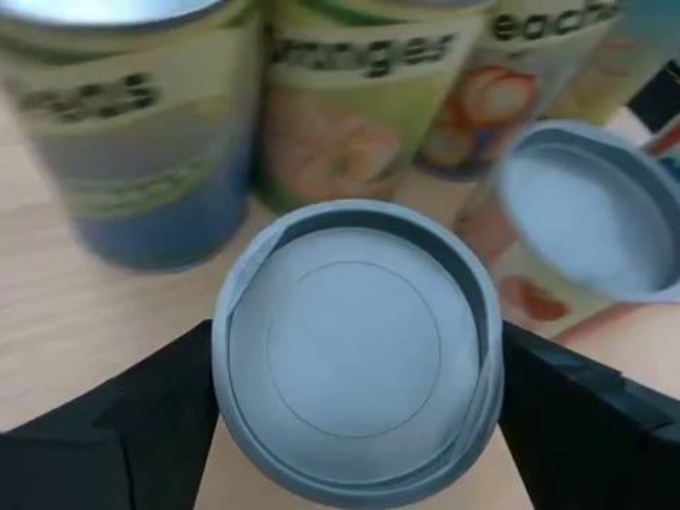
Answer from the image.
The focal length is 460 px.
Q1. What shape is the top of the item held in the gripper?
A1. Round, like a disc

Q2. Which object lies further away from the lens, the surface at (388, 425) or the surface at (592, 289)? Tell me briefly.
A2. The surface at (592, 289), it's more distant.

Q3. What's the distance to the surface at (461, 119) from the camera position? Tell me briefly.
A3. The depth is 180mm.

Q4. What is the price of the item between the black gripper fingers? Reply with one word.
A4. Unknown

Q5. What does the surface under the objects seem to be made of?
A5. It seems to be made of light-coloured wood.

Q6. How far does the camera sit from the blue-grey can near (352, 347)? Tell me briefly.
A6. Around 102mm.

